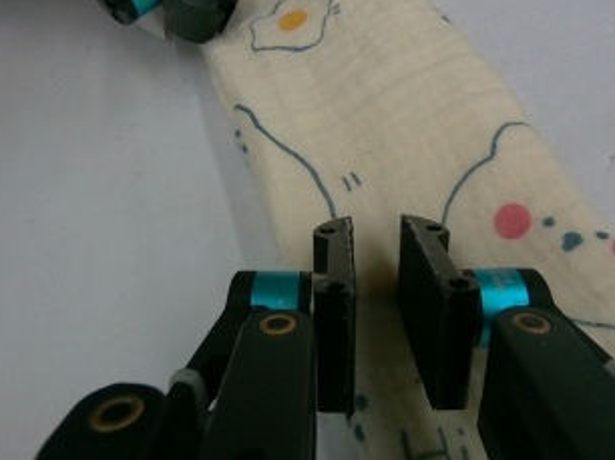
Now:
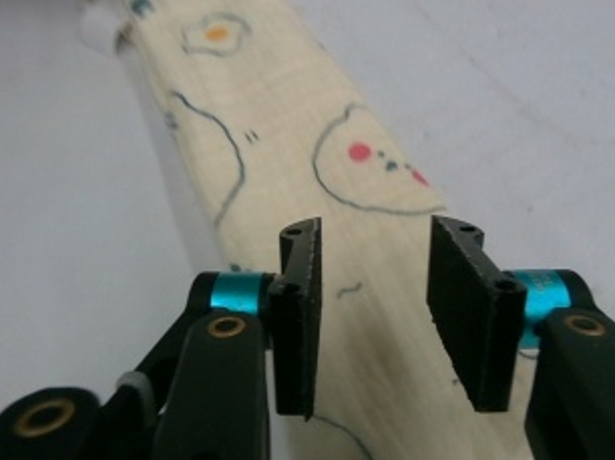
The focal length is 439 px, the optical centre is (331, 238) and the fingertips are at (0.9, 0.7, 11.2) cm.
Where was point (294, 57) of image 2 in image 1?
[405, 44]
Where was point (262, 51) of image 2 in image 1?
[356, 38]
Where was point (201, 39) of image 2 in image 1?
[273, 29]
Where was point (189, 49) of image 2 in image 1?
[258, 45]
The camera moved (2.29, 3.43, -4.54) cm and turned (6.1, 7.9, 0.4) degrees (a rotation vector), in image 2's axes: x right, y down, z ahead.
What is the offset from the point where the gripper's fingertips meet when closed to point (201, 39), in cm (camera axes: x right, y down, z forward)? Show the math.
Same point in image 1: (273, 29)
Lens distortion: small
Without the rotation = (273, 29) rotated by (-6.1, -7.9, -0.4) degrees = (213, 80)
Parallax in y = 80 − 39 = 41 px
Pixels from centre = 80 − 238 = -158 px
Depth = (focal length × move down − pixels from centre × move ahead) / parallax = (439 × 3.43 − (-158) × (-4.54)) / 41 = (1505.77 − 717.32) / 41 = 788.45 / 41 = 19.2 cm
Right of the camera ≈ -5.7 cm
Down from the camera ≈ -8.9 cm
From the fingertips = (right, down, depth) − fingertips = (-5.7, -8.9, 19.2) − (0.9, 0.7, 11.2) = (-6.6, -9.6, 8.0) cm
Between the fingers? no
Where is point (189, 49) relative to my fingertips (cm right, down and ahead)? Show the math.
Same point in image 1: (258, 45)
Lens distortion: small
Without the rotation = (258, 45) rotated by (-6.1, -7.9, -0.4) degrees = (197, 94)
Parallax in y = 94 − 49 = 45 px
Pixels from centre = 94 − 238 = -144 px
Depth = (focal length × move down − pixels from centre × move ahead) / parallax = (439 × 3.43 − (-144) × (-4.54)) / 45 = (1505.77 − 653.76) / 45 = 852.01 / 45 = 18.9 cm
Right of the camera = (x − centre x) × depth / focal length = (189 − 331) × 18.9 / 439 = -6.1 cm
Down from the camera = (y − centre y) × depth / focal length = (49 − 238) × 18.9 / 439 = -8.1 cm
From the fingertips = (right, down, depth) − fingertips = (-6.1, -8.1, 18.9) − (0.9, 0.7, 11.2) = (-7.0, -8.8, 7.7) cm
Between the fingers? no
